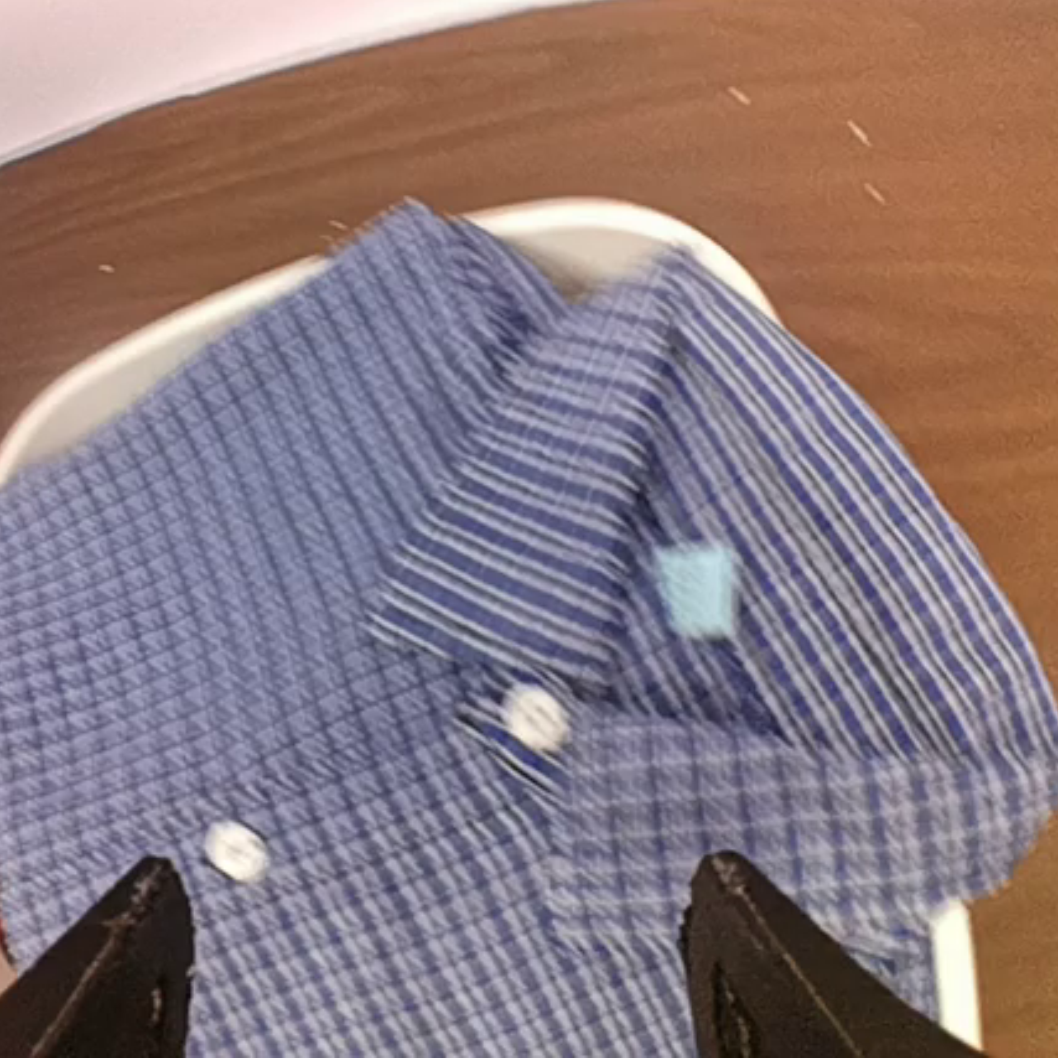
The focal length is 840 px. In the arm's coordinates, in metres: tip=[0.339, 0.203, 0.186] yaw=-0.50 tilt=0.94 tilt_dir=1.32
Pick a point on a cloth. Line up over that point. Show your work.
Cloth: at (268, 610)
Going straight down, the gripper lands at: (567, 887)
Offset right in the picture ~ -0.071 m
Offset up in the picture ~ 0.069 m
Picture right, in the arm's axes = (cos(yaw), sin(yaw)) = (cos(-0.50), sin(-0.50)) = (0.878, -0.479)
Picture up, in the arm's axes = (-sin(yaw), cos(yaw)) = (0.479, 0.878)
Move = offset right * picture right + offset up * picture up = -0.071 * (0.878, -0.479) + 0.069 * (0.479, 0.878) = (-0.029, 0.095) m
Goal = tip + move = (0.339, 0.203) + (-0.029, 0.095) = (0.310, 0.298) m
Distance to move = sqrt((-0.029)**2 + 0.095**2) = 0.099 m
Lined up before moving (within 0.02 m)? 0.099 >= 0.02, so no
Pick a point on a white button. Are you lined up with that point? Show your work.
White button: at (531, 712)
Going straight down, the gripper lands at: (567, 887)
Offset right in the picture ~ -0.005 m
Offset up in the picture ~ 0.039 m
Picture right, in the arm's axes = (cos(yaw), sin(yaw)) = (cos(-0.50), sin(-0.50)) = (0.878, -0.479)
Picture up, in the arm's axes = (-sin(yaw), cos(yaw)) = (0.479, 0.878)
Move = offset right * picture right + offset up * picture up = -0.005 * (0.878, -0.479) + 0.039 * (0.479, 0.878) = (0.014, 0.037) m
Goal = tip + move = (0.339, 0.203) + (0.014, 0.037) = (0.353, 0.240) m
Distance to move = sqrt(0.014**2 + 0.037**2) = 0.040 m
Lined up (within 0.02 m)? 0.040 >= 0.02, so no
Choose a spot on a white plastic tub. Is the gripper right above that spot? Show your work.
White plastic tub: at (581, 241)
Going straight down, the gripper lands at: (567, 887)
Offset right in the picture ~ 0.017 m
Offset up in the picture ~ 0.176 m
Picture right, in the arm's axes = (cos(yaw), sin(yaw)) = (cos(-0.50), sin(-0.50)) = (0.878, -0.479)
Picture up, in the arm's axes = (-sin(yaw), cos(yaw)) = (0.479, 0.878)
Move = offset right * picture right + offset up * picture up = 0.017 * (0.878, -0.479) + 0.176 * (0.479, 0.878) = (0.099, 0.146) m
Goal = tip + move = (0.339, 0.203) + (0.099, 0.146) = (0.438, 0.349) m
Distance to move = sqrt(0.099**2 + 0.146**2) = 0.176 m
Lined up (within 0.02 m)? 0.176 >= 0.02, so no
